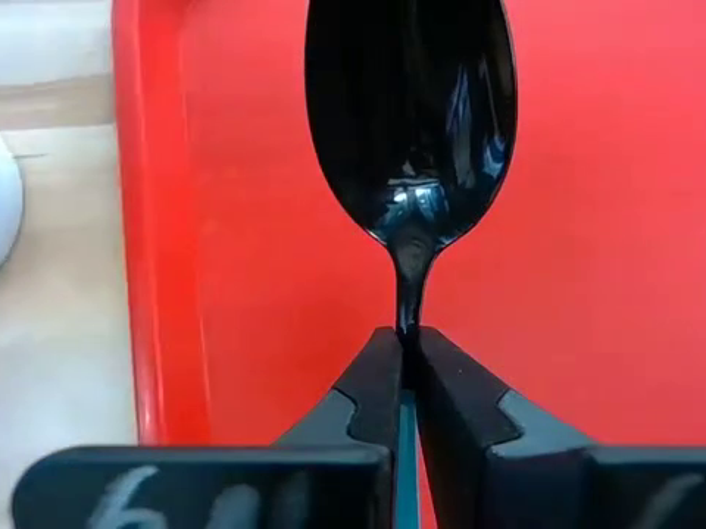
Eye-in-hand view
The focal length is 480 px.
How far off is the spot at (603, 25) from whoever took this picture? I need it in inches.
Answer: 9.4
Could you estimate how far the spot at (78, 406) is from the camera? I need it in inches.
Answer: 7.6
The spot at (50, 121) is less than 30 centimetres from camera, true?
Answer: Yes.
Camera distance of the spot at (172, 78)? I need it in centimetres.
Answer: 21.2
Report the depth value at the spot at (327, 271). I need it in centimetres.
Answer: 21.0
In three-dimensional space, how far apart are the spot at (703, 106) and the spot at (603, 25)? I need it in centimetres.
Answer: 6.7
